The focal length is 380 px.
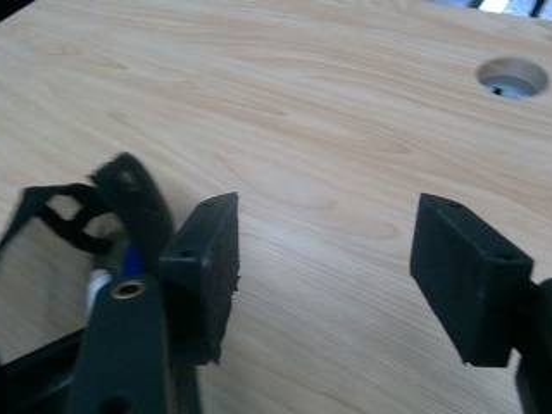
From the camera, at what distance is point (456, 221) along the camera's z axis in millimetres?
85

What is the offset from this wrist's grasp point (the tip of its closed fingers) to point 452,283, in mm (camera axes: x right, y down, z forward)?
(27, 11, -29)

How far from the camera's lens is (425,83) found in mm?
286

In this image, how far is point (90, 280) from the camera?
0.232 metres

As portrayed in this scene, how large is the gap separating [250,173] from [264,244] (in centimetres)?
5.8

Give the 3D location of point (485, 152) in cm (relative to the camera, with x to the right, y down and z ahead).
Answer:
(13.8, -3.6, 24.1)

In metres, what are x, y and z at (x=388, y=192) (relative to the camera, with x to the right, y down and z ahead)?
(0.072, -0.009, 0.235)

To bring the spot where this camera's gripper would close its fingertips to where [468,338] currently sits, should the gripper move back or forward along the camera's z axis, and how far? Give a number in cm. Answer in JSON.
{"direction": "back", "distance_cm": 3.5}

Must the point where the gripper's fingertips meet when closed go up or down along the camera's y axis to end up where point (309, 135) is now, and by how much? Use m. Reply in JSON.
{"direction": "up", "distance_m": 0.059}

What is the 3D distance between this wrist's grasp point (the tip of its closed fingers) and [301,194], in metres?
0.134

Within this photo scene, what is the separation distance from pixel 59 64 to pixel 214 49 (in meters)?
0.165

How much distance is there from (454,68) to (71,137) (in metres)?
0.317

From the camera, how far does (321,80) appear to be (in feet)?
1.011

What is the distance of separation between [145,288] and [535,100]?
11.67 inches

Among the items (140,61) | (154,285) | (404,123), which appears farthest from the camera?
(140,61)

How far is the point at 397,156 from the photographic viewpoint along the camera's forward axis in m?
0.251

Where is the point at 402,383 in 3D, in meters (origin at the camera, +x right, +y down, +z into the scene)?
(0.060, 0.083, 0.173)

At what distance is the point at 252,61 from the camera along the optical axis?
33.7 centimetres

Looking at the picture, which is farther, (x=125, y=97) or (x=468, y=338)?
(x=125, y=97)

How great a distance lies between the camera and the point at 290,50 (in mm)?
338

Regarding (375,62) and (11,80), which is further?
(11,80)

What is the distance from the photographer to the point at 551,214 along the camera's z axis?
20.9 cm

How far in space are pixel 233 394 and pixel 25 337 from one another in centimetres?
12.9

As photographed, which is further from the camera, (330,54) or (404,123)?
(330,54)

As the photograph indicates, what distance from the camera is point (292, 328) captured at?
19.6 centimetres

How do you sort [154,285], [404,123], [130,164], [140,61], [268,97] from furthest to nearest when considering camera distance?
[140,61], [268,97], [404,123], [130,164], [154,285]

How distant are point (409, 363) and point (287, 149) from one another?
15.9 centimetres
